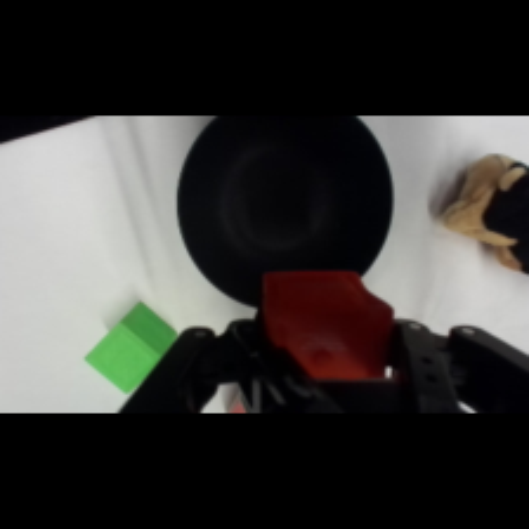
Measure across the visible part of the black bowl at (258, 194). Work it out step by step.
Physical size ≈ 17.4 cm
Opposite edges: (180, 211), (390, 211)
Size in the image = 390 - 180 = 210 px
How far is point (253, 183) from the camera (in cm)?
28.1
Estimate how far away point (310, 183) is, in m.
0.281
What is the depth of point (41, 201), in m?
0.288
